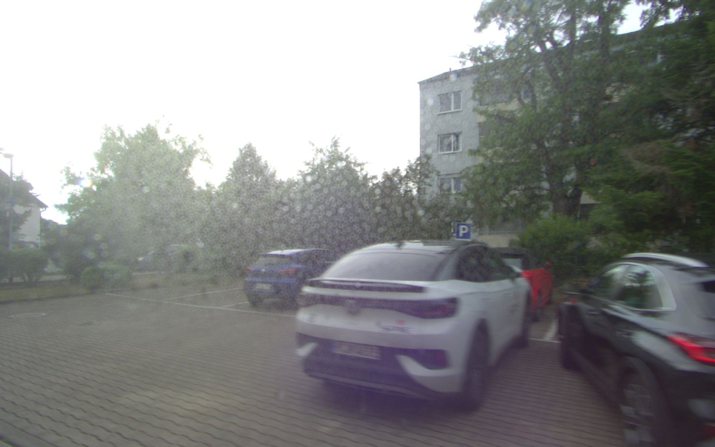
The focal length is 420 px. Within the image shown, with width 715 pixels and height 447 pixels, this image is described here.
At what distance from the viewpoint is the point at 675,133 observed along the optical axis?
36.6ft

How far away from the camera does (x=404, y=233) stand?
1435 centimetres

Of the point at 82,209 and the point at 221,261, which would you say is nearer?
the point at 82,209

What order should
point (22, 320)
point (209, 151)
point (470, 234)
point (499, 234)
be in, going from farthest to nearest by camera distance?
point (499, 234) → point (209, 151) → point (470, 234) → point (22, 320)

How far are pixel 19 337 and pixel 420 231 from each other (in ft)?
34.9

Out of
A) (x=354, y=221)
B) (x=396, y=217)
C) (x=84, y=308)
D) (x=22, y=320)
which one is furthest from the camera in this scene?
(x=354, y=221)

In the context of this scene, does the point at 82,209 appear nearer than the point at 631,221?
No

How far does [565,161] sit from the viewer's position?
612 inches

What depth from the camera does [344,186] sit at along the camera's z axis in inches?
935

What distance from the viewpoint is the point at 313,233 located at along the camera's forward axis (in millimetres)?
25772

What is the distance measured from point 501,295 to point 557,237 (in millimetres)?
8293

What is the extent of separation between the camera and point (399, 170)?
13949mm

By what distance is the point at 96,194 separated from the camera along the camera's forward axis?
49.2 ft

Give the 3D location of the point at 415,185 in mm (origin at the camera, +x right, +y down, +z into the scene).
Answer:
(1960, -1236, 14516)

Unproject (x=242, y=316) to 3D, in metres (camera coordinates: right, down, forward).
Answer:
(-2.62, 2.02, 9.41)

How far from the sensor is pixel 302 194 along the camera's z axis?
2824cm

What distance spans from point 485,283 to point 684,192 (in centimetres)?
842

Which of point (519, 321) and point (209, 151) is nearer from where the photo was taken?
point (519, 321)

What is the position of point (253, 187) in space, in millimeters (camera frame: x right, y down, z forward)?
(-9441, -3121, 38120)

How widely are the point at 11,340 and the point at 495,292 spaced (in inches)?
304

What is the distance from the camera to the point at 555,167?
17480 mm

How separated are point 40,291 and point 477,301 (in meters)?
13.5

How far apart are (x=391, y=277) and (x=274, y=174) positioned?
125ft
